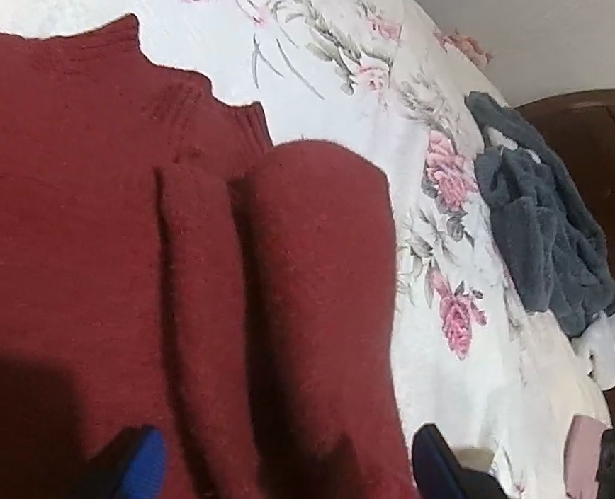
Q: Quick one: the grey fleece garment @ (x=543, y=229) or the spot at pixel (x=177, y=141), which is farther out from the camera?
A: the grey fleece garment @ (x=543, y=229)
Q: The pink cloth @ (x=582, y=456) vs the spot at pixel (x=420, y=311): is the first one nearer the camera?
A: no
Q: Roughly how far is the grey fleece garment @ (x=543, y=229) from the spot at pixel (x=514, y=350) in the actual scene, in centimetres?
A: approx. 27.5 centimetres
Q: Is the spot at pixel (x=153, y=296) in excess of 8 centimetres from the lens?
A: yes
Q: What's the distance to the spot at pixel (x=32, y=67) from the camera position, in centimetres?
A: approx. 15.9 centimetres
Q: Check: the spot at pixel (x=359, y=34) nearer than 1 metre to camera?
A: yes
